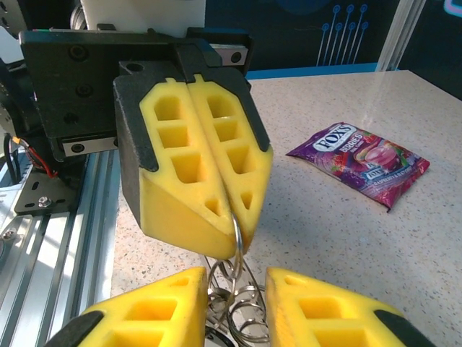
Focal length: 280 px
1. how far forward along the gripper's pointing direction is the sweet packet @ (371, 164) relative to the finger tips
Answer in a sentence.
Depth-wise, along the approach, the sweet packet @ (371, 164) lies in front of the fingers by 28.7 centimetres.
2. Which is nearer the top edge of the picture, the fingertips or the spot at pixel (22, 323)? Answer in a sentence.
The fingertips are closer to the top edge than the spot at pixel (22, 323).
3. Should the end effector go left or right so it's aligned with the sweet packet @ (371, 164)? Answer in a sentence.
Compared with the jaws, the sweet packet @ (371, 164) is off to the right.
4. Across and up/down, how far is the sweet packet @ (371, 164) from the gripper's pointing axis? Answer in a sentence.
It's 18.9 centimetres right and 8.4 centimetres down in the gripper's frame.
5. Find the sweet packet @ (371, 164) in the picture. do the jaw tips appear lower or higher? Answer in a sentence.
In the picture, the jaw tips appear lower than the sweet packet @ (371, 164).
